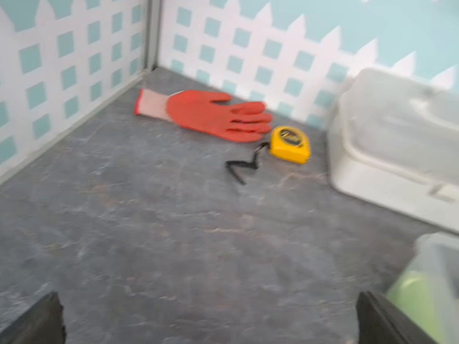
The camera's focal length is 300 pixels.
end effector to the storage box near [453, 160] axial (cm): 25.1
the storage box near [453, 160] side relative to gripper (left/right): right
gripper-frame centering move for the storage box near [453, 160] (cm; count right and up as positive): [29.8, -9.1]
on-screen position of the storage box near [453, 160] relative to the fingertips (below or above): above
